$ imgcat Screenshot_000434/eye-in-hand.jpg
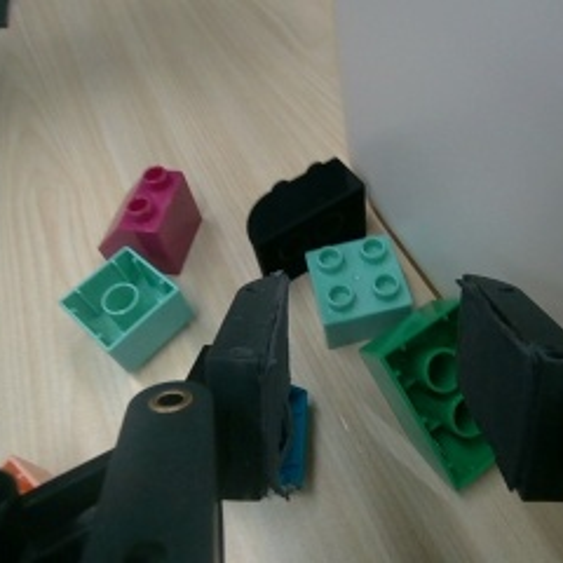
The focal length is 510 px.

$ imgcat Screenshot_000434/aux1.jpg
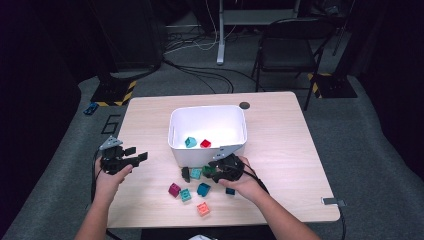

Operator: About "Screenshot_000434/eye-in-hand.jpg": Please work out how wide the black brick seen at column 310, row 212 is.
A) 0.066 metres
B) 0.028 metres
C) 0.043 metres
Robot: B
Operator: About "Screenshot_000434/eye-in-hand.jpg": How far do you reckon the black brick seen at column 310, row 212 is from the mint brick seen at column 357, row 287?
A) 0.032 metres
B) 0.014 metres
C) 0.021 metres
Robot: A
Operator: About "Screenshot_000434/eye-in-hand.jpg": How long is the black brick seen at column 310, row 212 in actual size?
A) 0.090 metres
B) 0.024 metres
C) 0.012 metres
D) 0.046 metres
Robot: D
